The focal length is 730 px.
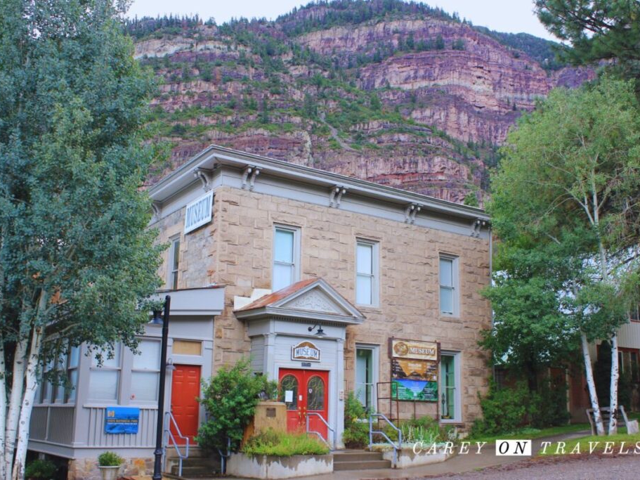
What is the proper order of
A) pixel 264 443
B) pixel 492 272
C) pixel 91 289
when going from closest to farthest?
pixel 91 289 < pixel 264 443 < pixel 492 272

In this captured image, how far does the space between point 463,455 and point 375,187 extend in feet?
26.8

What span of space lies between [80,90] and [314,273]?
29.0 feet

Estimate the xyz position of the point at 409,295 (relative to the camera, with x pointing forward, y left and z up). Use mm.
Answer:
(22874, -2819, -1740)

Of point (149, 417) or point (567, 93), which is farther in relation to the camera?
point (567, 93)

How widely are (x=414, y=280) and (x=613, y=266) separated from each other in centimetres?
595

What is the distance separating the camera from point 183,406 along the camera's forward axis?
1837 centimetres

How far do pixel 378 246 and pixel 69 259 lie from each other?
36.4 ft

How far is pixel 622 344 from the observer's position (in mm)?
32061

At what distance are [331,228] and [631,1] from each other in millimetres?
11783

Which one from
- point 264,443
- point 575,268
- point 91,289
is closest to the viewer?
point 91,289

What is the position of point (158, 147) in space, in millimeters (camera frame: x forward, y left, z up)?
(15887, 3503, 2010)

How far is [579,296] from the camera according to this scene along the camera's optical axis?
20523 mm

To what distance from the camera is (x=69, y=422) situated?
1671 centimetres

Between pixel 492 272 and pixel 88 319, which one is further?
pixel 492 272

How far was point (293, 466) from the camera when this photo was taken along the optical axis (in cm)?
1606

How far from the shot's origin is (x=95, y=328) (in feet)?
45.4

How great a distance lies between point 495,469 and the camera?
16687 millimetres

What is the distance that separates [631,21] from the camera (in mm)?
22775

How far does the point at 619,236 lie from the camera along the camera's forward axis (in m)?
21.3

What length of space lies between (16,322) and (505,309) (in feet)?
46.0

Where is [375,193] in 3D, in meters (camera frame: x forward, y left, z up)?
(22.26, -1.69, 1.41)
